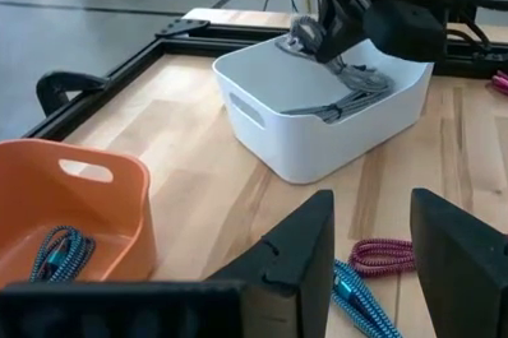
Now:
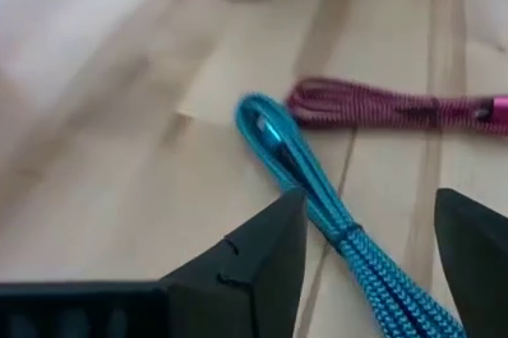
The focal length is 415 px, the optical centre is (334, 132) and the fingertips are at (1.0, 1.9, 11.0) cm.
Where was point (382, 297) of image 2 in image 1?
out of view
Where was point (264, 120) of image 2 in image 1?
[338, 278]
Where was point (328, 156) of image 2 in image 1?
[384, 296]
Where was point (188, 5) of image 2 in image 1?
[269, 194]
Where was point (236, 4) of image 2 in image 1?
[302, 188]
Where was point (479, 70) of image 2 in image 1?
[484, 213]
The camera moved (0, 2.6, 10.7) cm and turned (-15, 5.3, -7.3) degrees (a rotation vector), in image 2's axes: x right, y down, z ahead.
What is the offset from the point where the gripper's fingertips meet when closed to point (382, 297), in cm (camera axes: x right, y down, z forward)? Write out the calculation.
Match in image 1: out of view, so can't triangulate
Depth by eye ≈ 14.7 cm
Right of the camera = (x - centre x) · depth / focal length = (382 - 334) · 14.7 / 415 = 1.7 cm
Down from the camera = (y - centre y) · depth / focal length = (297 - 132) · 14.7 / 415 = 5.8 cm
Offset = (right, down, depth) - fingertips = (1.7, 5.8, 14.7) - (1.0, 1.9, 11.0) = (0.7, 3.9, 3.7) cm
If I closed now, would that point be between the fingertips? no
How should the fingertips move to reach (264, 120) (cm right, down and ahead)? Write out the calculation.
Match in image 1: (338, 278)
Lens distortion: small
Corrected for the turn = (338, 278) rotated by (15, -5.3, 7.3) degrees = (289, 161)
Parallax in y = 161 - 120 = 41 px
Pixels from centre = 161 - 132 = 29 px
Depth = (focal length · move down - pixels from centre · move ahead) / parallax = (415 · 2.6 - 29 · 10.7) / 41 = (1079 - 310.3) / 41 = 768.7 / 41 = 18.7 cm
Right of the camera = (x - centre x) · depth / focal length = (264 - 334) · 18.7 / 415 = -3.2 cm
Down from the camera = (y - centre y) · depth / focal length = (120 - 132) · 18.7 / 415 = -0.5 cm
Offset = (right, down, depth) - fingertips = (-3.2, -0.5, 18.7) - (1.0, 1.9, 11.0) = (-4.2, -2.4, 7.7) cm
If I closed now, would that point be between the fingertips? no
